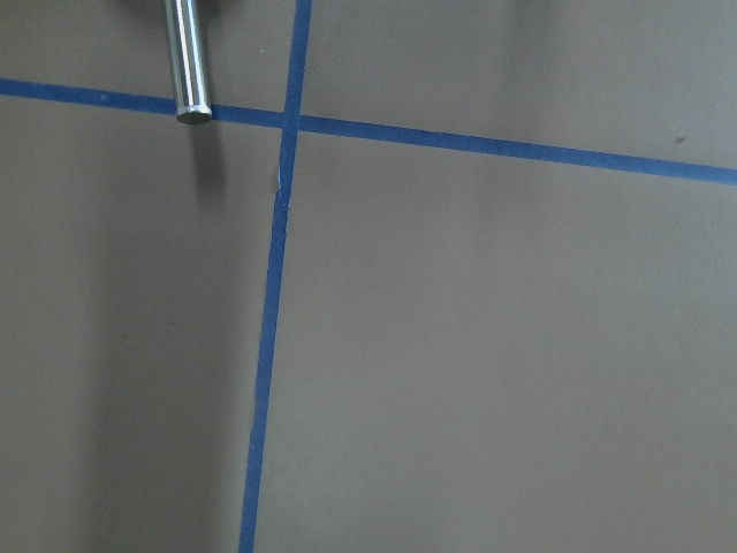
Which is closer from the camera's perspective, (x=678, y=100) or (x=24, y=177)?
(x=24, y=177)

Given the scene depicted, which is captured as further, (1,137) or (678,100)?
(678,100)

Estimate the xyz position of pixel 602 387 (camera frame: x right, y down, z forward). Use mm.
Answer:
(160, 77, 365)

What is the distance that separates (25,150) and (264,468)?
0.254m

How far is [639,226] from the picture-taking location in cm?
36.0

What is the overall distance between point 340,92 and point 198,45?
0.093 m

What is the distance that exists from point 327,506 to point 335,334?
116mm

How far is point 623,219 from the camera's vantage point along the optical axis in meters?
0.359

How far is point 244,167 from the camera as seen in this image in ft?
1.124

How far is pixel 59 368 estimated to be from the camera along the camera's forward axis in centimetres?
34.3

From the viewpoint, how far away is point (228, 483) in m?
0.353

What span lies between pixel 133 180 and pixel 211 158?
5.1 cm

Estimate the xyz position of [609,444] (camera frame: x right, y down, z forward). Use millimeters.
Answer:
(165, 117, 367)

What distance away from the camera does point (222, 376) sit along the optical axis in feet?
1.145

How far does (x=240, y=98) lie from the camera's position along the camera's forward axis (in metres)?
0.340

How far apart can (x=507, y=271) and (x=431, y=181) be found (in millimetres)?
79

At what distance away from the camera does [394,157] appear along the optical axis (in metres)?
0.348

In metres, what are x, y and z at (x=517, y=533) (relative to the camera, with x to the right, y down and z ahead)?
(0.102, 0.179, 0.367)

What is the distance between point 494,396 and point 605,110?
0.675 feet

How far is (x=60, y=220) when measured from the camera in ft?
1.108
